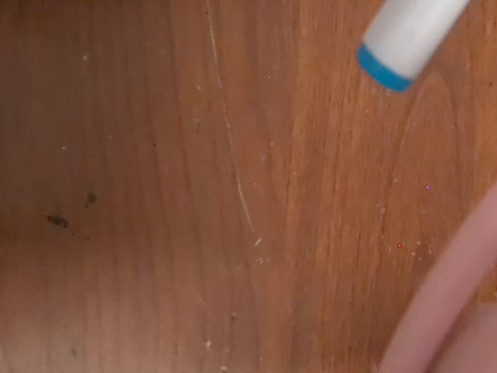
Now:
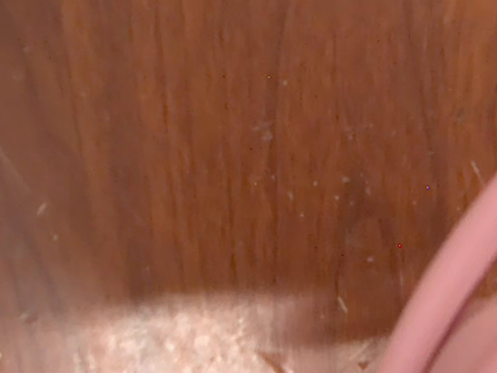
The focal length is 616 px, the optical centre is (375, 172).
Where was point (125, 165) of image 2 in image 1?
[307, 219]
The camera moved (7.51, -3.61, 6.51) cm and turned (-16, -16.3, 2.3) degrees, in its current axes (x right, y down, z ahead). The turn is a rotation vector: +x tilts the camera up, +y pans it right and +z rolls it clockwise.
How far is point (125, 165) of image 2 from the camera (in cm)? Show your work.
In image 1: (307, 219)
Lens distortion: small
Corrected for the turn = (307, 219) rotated by (16, 16.3, -2.3) degrees = (484, 43)
Parallax in x = 484 − 125 = 359 px
Pixels from centre = 484 − 375 = 109 px
Depth = (focal length × move right − pixels from centre × move ahead) ÷ parallax = (616 × 7.51 − 109 × 6.51) ÷ 359 = (4626.16 − 709.59) ÷ 359 = 3916.57 ÷ 359 = 10.9 cm
